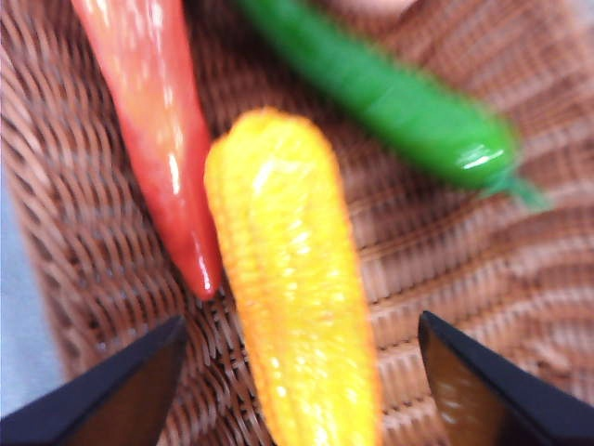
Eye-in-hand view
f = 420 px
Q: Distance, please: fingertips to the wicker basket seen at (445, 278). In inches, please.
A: 3.5
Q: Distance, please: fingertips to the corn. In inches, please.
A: 0.7
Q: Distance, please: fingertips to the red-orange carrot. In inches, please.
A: 3.7
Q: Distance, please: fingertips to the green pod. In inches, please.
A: 3.8
